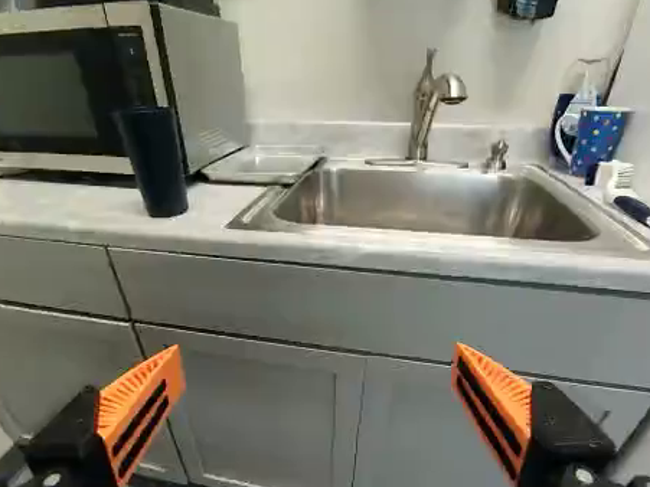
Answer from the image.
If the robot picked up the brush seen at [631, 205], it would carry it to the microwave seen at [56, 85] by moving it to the left in the frame.
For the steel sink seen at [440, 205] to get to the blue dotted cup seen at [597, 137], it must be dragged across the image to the right.
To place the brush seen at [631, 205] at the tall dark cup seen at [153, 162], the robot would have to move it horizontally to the left in the image.
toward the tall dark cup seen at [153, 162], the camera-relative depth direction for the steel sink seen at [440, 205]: closer
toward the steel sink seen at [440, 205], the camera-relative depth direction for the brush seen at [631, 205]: farther
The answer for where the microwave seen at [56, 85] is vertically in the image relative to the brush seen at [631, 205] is up.
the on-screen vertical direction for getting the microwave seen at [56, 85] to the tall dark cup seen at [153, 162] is down
